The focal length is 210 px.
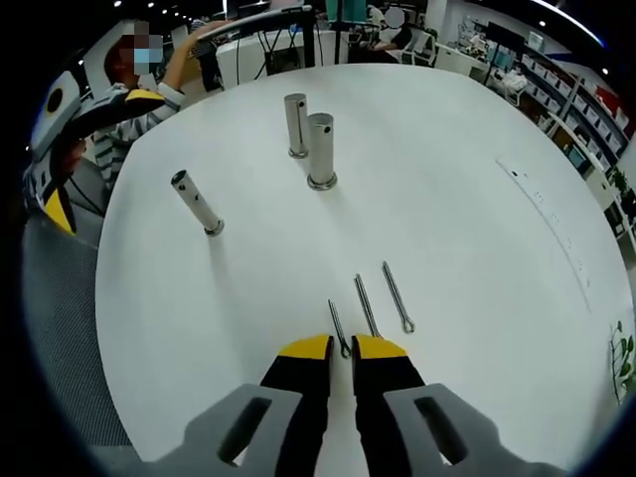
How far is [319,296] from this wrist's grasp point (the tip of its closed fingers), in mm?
31

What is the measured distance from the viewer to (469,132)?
254mm

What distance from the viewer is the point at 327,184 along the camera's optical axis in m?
0.179

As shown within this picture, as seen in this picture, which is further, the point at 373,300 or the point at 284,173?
the point at 284,173

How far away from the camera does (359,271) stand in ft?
0.478

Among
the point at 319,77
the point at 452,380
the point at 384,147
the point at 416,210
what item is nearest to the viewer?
the point at 452,380

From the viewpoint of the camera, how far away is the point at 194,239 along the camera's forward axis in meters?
0.157

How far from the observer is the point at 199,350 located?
4.52 inches

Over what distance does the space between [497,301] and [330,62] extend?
6.189 feet

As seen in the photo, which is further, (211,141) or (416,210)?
(211,141)

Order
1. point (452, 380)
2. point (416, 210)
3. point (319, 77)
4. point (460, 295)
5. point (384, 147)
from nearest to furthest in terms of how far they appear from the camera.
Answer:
point (452, 380), point (460, 295), point (416, 210), point (384, 147), point (319, 77)

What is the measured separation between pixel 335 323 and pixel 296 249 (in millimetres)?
60

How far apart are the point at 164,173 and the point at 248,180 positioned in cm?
14.8

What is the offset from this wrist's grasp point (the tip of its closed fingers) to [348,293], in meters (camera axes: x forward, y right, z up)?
(0.013, 0.007, 0.028)

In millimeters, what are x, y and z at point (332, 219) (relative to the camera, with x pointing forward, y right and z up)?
(167, 1, 19)

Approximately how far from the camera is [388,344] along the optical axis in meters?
0.090

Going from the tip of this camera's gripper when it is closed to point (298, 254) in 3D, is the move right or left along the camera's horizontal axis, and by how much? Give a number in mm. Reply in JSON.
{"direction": "left", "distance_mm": 28}

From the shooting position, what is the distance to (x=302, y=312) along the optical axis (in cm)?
13.2

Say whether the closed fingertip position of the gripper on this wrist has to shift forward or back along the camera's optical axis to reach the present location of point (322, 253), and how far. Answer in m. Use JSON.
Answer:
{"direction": "forward", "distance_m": 0.027}

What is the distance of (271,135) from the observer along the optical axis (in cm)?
22.6

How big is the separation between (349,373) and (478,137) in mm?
369

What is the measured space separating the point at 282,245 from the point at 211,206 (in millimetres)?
88

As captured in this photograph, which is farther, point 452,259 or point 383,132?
point 383,132

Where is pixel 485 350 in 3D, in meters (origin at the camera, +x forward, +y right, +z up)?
(0.113, 0.118, -0.082)

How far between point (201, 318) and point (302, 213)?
116 mm

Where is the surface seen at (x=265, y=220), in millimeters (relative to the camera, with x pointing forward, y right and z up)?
(166, -54, 19)

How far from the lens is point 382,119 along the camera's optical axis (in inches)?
9.70
